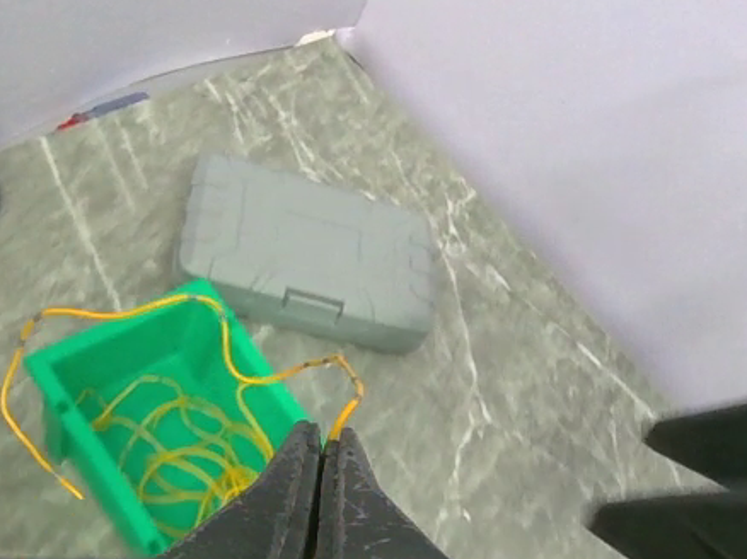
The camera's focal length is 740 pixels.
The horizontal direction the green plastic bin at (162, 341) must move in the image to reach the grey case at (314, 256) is right.
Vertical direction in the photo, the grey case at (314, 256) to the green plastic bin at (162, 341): down.
